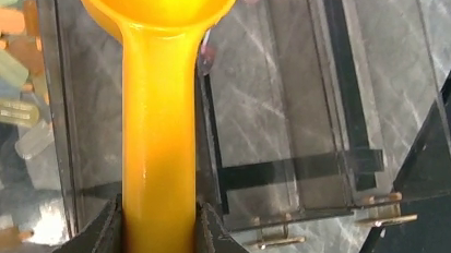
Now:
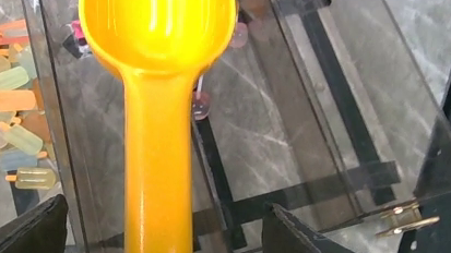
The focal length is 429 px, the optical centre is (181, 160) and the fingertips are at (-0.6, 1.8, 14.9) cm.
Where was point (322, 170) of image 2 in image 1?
[313, 148]
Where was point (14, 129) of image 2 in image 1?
out of view
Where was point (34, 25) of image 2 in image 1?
out of view
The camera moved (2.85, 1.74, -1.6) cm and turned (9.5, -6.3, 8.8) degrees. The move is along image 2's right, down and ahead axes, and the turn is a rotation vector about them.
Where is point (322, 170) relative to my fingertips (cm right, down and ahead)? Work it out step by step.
Same point in image 1: (313, 148)
Lens distortion: small
With the camera's turn undone = (313, 148) rotated by (-9.5, 6.3, -8.8) degrees = (369, 195)
Shift in x = 369 − 322 = 47 px
Pixels from centre = 369 − 181 = 188 px
Depth = (focal length × move right − pixels from centre × move ahead) / shift = (429 × 2.85 − 188 × (-1.6)) / 47 = (1222.65 − (-300.8)) / 47 = 1523.45 / 47 = 32.4 cm
Right of the camera = (x − centre x) × depth / focal length = (322 − 181) × 32.4 / 429 = 10.6 cm
Down from the camera = (y − centre y) × depth / focal length = (170 − 160) × 32.4 / 429 = 0.8 cm
Offset = (right, down, depth) − fingertips = (10.6, 0.8, 32.4) − (-0.6, 1.8, 14.9) = (11.2, -1.0, 17.5) cm
Between the fingers? no
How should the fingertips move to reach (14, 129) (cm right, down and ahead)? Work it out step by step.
Same point in image 1: out of view, so can't triangulate
Estimated depth ≈ 31.4 cm
Right of the camera = (x − centre x) × depth / focal length = (14 − 181) × 31.4 / 429 = -12.2 cm
Down from the camera = (y − centre y) × depth / focal length = (129 − 160) × 31.4 / 429 = -2.3 cm
Offset = (right, down, depth) − fingertips = (-12.2, -2.3, 31.4) − (-0.6, 1.8, 14.9) = (-11.6, -4.1, 16.5) cm
Between the fingers? no
